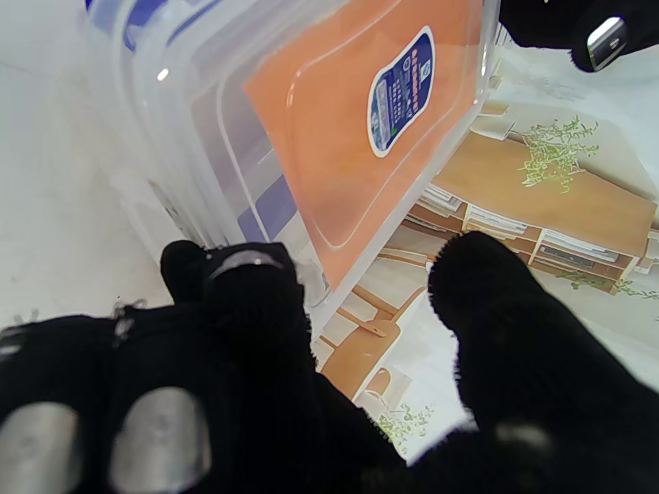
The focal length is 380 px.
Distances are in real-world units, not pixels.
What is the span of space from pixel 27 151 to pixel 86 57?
0.043 metres

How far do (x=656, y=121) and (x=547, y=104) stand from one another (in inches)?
7.38

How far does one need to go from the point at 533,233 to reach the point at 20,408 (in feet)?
2.614

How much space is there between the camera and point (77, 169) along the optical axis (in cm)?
15.0

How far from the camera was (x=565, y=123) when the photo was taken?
0.807m

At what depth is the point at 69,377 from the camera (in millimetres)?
64

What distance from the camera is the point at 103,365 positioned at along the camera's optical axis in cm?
7.0

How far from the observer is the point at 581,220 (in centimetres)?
74.3

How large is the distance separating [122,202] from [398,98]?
0.144 metres

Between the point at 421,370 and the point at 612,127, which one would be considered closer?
the point at 421,370

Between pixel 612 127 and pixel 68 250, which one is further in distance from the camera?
pixel 612 127

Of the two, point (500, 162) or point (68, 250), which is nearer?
point (68, 250)

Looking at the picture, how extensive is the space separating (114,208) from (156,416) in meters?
0.149

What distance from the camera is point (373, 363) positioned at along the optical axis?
545 mm

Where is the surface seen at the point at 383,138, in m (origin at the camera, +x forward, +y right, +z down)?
(0.185, 0.025, -0.052)

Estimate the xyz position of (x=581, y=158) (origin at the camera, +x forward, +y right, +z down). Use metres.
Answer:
(0.791, 0.482, -0.172)

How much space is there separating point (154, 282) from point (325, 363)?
0.365 meters

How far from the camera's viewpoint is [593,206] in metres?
0.757

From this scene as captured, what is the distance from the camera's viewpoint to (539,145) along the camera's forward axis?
802mm

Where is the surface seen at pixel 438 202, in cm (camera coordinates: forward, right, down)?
(77.3, 21.1, -8.8)

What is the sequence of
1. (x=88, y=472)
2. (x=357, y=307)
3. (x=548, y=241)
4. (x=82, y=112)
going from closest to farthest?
(x=88, y=472) < (x=82, y=112) < (x=357, y=307) < (x=548, y=241)

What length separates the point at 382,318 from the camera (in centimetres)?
59.7

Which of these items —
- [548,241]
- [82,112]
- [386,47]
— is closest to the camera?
[82,112]
